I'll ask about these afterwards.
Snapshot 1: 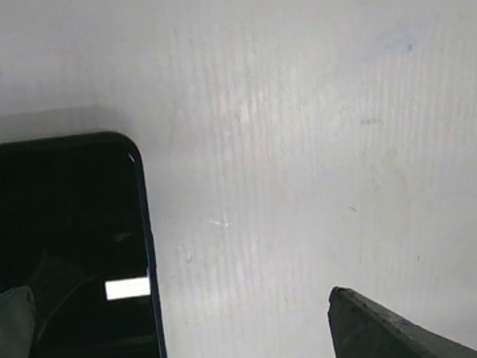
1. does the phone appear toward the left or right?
left
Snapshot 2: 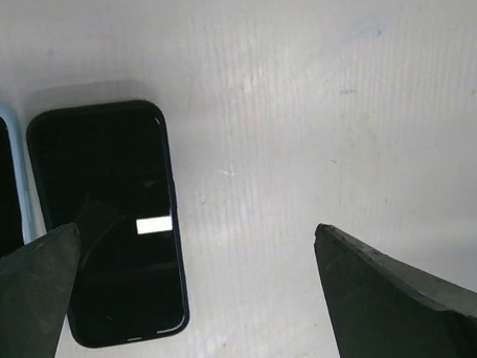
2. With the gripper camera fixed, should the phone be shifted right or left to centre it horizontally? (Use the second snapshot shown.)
right
